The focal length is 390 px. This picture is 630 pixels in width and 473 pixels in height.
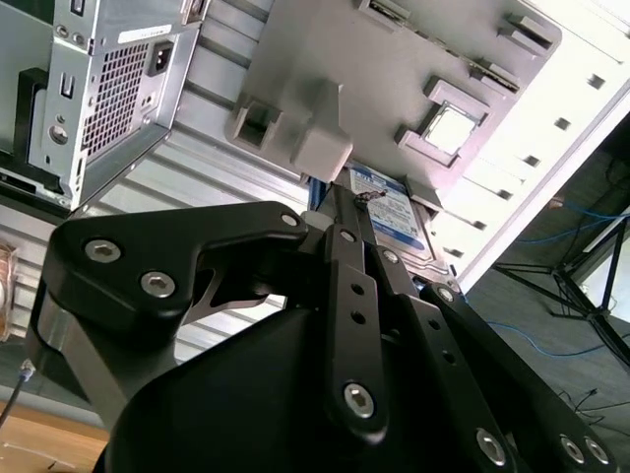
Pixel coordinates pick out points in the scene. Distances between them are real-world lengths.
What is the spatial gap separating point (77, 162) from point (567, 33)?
1.202 feet

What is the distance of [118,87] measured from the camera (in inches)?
9.81

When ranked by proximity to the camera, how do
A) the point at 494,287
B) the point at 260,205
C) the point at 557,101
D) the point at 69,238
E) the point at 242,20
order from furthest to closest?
the point at 494,287 → the point at 557,101 → the point at 242,20 → the point at 260,205 → the point at 69,238

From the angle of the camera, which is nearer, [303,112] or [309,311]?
[309,311]

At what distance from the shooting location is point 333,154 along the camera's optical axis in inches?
8.65

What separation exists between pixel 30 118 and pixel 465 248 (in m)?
0.390

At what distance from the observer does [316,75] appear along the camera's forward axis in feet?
1.080

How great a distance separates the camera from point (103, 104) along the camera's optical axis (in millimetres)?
238

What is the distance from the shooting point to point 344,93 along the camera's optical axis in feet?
1.102

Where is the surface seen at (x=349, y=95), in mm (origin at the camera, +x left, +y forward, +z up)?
(-31, 336, 120)

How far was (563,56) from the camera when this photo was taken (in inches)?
12.56

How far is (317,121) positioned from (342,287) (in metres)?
0.146

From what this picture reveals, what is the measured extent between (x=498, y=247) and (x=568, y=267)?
1.087m

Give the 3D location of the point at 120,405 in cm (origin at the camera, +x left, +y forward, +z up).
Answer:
(3.2, 6.4, -2.8)

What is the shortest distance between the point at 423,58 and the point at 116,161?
0.828 feet

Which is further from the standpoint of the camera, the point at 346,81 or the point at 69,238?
the point at 346,81

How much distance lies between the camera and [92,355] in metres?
0.069

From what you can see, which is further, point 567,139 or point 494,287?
point 494,287

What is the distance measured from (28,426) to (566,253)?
1629 millimetres

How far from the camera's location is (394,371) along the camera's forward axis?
0.084 meters

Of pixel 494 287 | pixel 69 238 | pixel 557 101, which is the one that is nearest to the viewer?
pixel 69 238

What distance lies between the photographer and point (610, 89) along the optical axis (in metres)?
0.331

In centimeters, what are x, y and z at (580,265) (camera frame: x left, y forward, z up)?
(-89.0, 128.8, -10.4)
